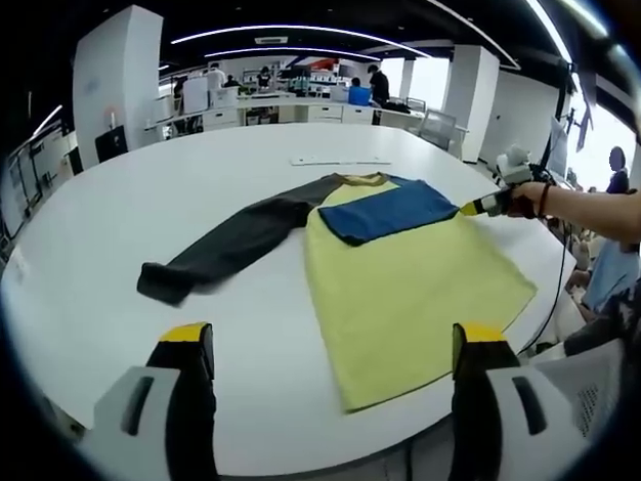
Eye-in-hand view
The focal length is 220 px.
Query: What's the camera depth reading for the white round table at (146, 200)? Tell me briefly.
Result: Roughly 38.3cm from the viewpoint.
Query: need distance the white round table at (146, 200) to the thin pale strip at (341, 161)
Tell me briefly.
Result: Roughly 52.2cm in a straight line.
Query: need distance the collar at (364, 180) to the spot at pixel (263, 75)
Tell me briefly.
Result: Around 616.3cm.
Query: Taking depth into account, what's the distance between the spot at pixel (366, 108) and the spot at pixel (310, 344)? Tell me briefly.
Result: It's about 265.9cm.
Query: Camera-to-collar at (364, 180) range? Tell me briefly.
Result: Estimated at 46.5cm.
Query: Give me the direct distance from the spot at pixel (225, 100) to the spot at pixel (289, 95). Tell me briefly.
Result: It comes to 287.9cm.
